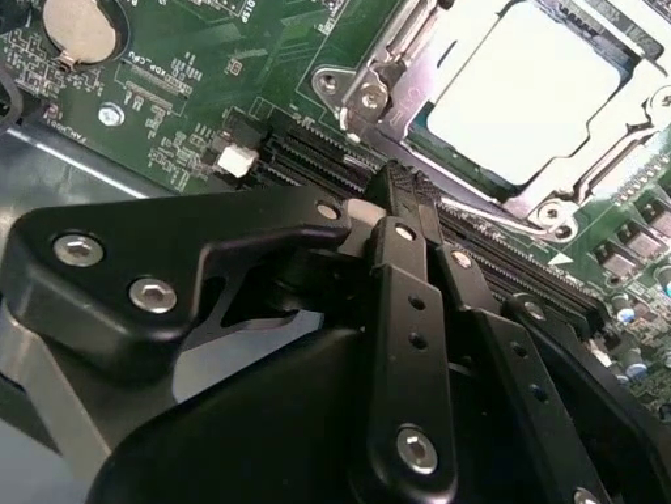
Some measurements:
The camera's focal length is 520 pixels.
| the cpu cover located at column 399, row 51 camera distance | 13.7 centimeters. |
| est. distance the cpu cover located at column 399, row 51 to the spot at column 224, row 89 | 5.4 centimeters. |
| range to the spot at column 12, row 195 | 15.3 centimeters. |
